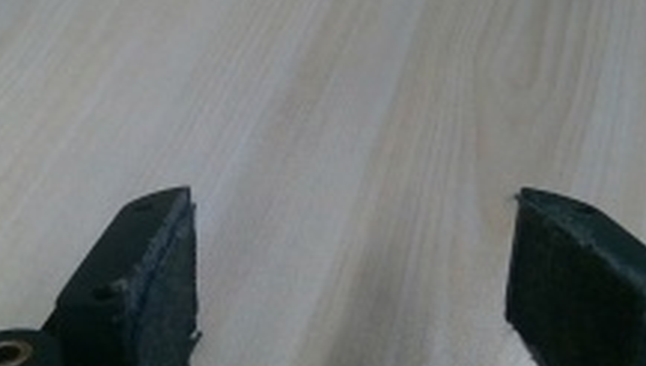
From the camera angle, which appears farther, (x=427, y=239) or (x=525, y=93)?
(x=525, y=93)

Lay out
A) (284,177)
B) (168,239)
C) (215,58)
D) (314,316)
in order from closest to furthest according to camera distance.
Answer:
1. (168,239)
2. (314,316)
3. (284,177)
4. (215,58)

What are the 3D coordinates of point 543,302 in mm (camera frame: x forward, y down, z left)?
(95, 17, -32)

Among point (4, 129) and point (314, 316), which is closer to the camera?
point (314, 316)

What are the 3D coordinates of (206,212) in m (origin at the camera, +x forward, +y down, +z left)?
(0.166, 0.008, 0.030)

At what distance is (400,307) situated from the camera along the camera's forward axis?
0.513 ft

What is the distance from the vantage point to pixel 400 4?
21.7cm

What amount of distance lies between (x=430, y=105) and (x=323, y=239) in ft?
0.185

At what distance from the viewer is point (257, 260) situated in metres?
0.160

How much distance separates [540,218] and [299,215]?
8.2 centimetres

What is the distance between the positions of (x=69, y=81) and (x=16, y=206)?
0.043 metres

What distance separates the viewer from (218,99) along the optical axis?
0.187 meters

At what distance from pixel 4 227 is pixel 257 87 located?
7.9cm

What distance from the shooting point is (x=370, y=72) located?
0.651ft

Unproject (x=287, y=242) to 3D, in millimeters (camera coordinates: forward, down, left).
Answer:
(163, 15, 9)

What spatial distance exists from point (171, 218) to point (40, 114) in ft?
0.352

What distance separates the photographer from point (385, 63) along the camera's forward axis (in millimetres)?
201

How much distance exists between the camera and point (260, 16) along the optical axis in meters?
0.208

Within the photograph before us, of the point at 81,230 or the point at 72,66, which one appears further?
the point at 72,66

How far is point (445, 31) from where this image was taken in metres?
0.212

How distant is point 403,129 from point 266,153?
4.0 centimetres

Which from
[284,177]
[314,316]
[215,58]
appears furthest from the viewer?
[215,58]

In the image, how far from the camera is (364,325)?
0.502 feet
